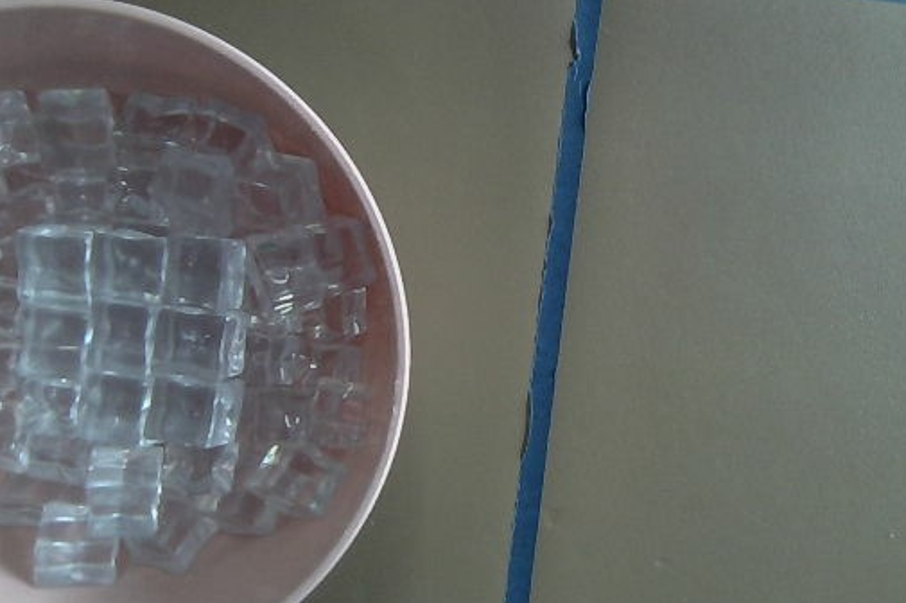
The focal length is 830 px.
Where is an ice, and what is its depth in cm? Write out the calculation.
Position in the image: (70, 555)
Edge pixels: (36, 543), (116, 548)
Span in the image = sqrt((116 - 36)**2 + (548 - 543)**2) = 80 px
Actual span ~ 2.6 cm
Depth = focal length * actual span / span in the image = 830 * 2.6 / 80 = 27.0 cm
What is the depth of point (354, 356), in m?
0.291
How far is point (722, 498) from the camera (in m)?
0.342
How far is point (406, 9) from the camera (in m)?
0.328
